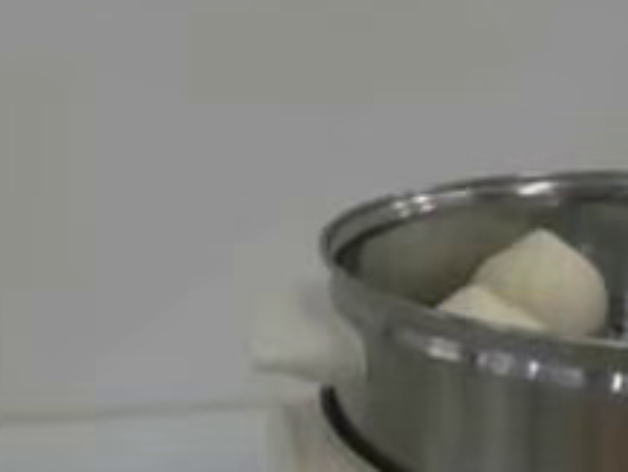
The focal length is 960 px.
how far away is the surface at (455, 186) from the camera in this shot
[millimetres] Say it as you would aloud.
Five hundred twenty-three millimetres.

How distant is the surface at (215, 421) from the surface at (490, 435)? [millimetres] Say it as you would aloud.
Four hundred forty-six millimetres.

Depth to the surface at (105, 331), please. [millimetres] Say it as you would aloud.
Seven hundred fifty-four millimetres.

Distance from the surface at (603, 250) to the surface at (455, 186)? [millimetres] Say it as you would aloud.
Eighty-nine millimetres.

